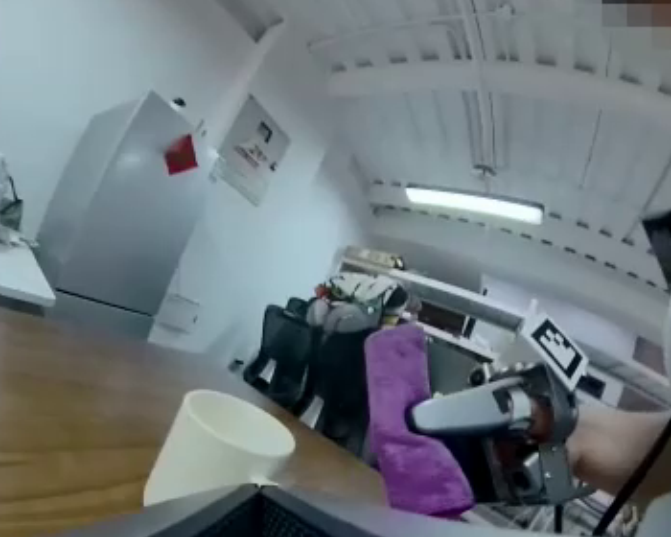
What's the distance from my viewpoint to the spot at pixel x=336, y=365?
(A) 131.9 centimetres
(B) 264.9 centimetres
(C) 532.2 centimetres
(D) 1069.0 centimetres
(A) 131.9 centimetres
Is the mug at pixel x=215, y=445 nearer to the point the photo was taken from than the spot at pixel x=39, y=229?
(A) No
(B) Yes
(B) Yes
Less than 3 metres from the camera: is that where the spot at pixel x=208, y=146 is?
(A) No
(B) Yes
(B) Yes
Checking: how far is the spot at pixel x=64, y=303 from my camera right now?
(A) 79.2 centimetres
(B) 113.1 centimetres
(A) 79.2 centimetres
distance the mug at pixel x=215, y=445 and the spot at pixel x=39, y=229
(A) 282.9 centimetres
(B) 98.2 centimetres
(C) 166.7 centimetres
(C) 166.7 centimetres
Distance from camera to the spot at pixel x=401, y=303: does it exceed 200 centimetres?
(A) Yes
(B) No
(B) No
